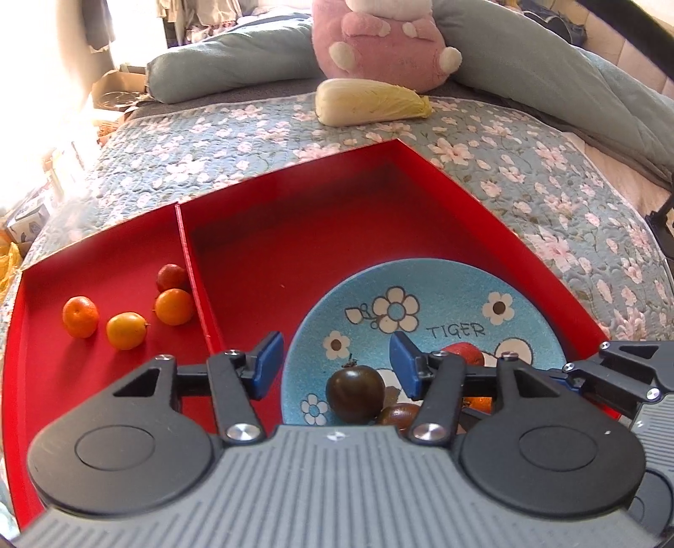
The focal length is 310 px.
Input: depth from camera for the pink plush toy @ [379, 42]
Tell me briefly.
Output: It's roughly 517 millimetres from the lens.
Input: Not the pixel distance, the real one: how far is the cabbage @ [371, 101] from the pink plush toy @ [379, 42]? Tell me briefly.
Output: They're about 195 millimetres apart.
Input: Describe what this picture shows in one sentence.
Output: A robot gripper reaches over a red divided tray holding small fruits and a blue flowered plate, with a cabbage and a pink plush toy behind it on a bed.
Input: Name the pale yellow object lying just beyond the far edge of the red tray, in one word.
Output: Cabbage
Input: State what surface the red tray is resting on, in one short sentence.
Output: It is resting on a bed with a floral cover.
